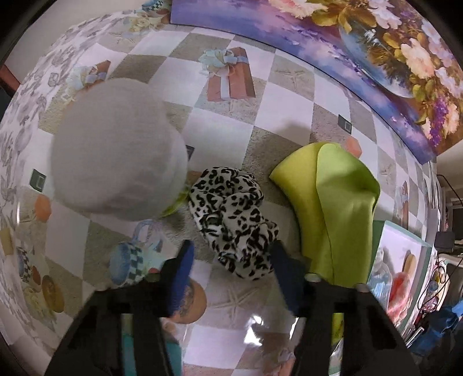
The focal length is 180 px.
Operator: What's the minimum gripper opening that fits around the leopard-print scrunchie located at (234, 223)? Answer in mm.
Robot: 46 mm, roughly.
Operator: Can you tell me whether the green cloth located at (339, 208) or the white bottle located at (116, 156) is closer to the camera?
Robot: The white bottle is closer to the camera.
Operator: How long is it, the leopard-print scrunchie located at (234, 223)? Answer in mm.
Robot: Estimated 94 mm.
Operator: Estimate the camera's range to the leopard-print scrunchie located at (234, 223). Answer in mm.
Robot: Depth: 114 mm.
